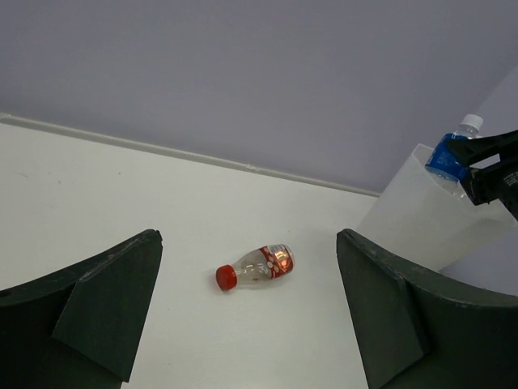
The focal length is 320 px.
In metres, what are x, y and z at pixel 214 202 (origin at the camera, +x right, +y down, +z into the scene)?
(-0.101, 0.007, 0.681)

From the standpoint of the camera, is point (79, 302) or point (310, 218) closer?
point (79, 302)

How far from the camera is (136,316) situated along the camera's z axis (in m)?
0.12

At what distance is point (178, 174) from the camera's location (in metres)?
0.70

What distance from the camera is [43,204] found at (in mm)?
506

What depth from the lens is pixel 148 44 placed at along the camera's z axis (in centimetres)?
59.2

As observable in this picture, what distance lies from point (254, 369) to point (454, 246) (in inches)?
15.22

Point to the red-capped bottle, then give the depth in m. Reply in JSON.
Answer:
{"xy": [258, 266], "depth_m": 0.548}

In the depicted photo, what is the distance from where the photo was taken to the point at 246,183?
2.569 feet

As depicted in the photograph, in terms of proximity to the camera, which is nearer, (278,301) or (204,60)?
(278,301)

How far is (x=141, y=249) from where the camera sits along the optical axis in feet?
0.41

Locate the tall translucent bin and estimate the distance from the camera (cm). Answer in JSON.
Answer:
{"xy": [421, 218], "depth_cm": 54.1}

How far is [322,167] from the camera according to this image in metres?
0.93

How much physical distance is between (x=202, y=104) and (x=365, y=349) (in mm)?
669

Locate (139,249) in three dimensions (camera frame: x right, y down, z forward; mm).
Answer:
(-47, 19, 123)

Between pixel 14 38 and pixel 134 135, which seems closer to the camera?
pixel 14 38

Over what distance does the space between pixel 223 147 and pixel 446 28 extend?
0.58 meters

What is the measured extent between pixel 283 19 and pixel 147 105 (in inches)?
13.07

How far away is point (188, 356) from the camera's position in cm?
43.3
